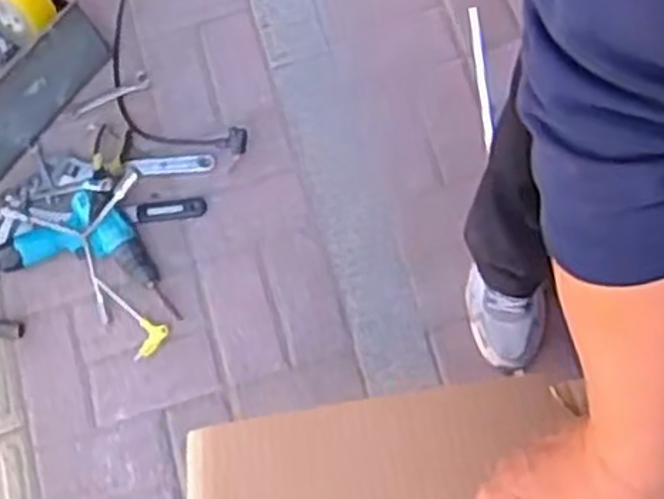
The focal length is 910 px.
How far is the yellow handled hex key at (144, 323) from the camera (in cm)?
140.2
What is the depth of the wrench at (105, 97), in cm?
153.0
